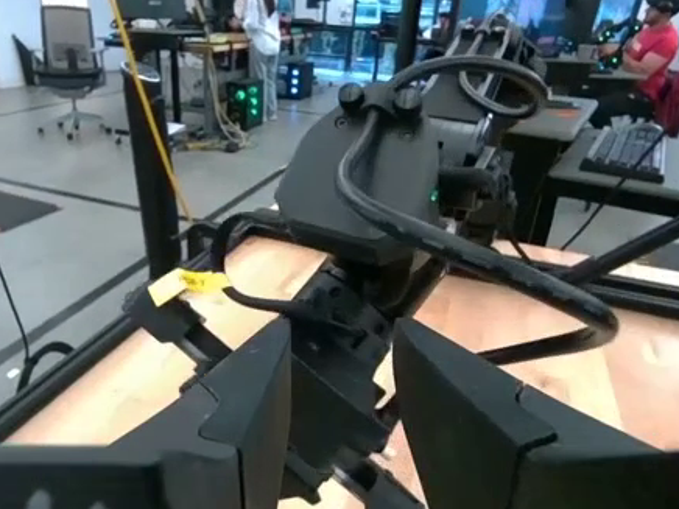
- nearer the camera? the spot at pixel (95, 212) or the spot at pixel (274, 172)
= spot at pixel (95, 212)
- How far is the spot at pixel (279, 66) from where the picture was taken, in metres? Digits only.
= 5.81
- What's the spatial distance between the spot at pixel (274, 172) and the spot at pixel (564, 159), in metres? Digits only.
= 3.13
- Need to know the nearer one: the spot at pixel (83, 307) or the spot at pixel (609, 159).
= spot at pixel (609, 159)
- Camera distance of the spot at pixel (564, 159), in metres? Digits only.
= 1.21
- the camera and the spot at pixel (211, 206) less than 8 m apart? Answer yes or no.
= yes
